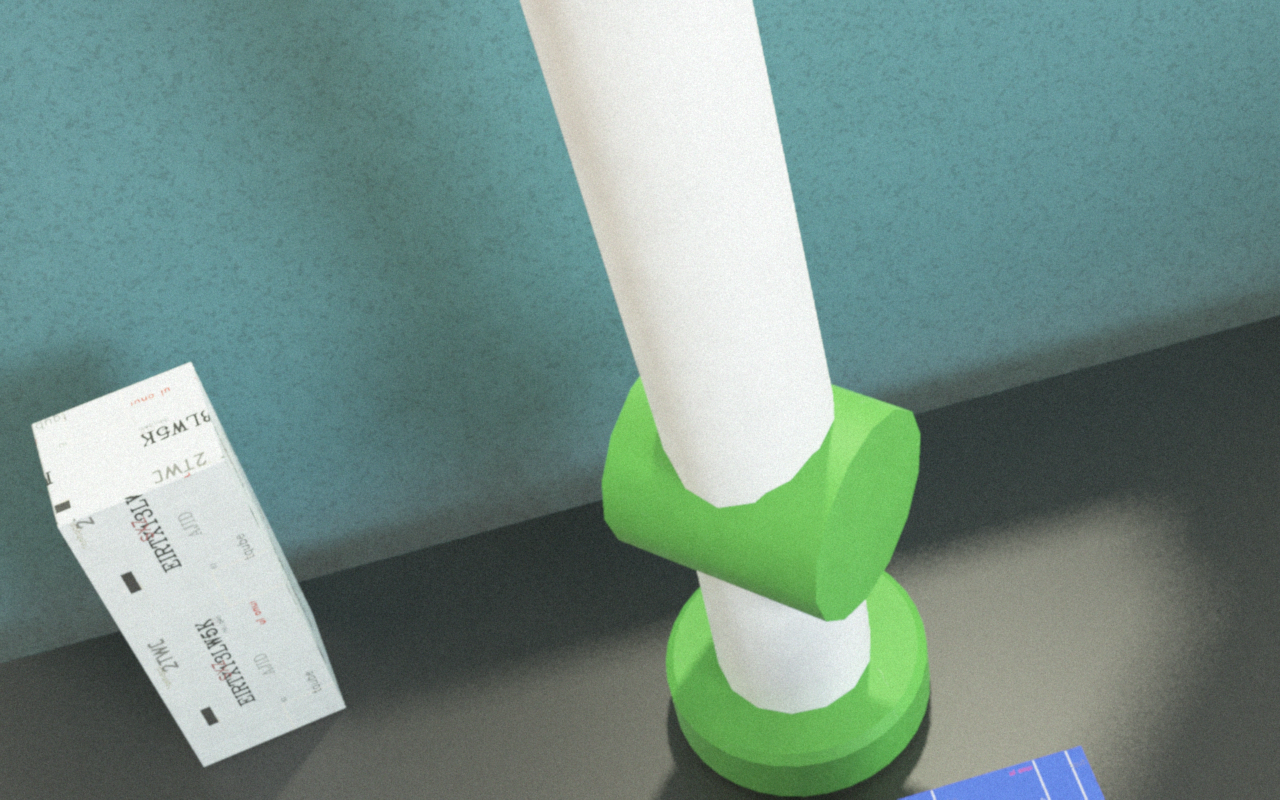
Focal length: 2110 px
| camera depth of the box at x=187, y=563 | 37.1 inches |
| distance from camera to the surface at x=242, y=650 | 39.2 inches |
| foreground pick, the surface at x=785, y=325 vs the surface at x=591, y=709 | the surface at x=785, y=325 |
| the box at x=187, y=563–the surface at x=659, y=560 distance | 10.1 inches |
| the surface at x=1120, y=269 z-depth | 45.2 inches |
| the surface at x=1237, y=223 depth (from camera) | 44.9 inches |
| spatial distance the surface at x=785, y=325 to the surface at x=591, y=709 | 12.6 inches |
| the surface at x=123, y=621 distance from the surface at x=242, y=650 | 2.6 inches |
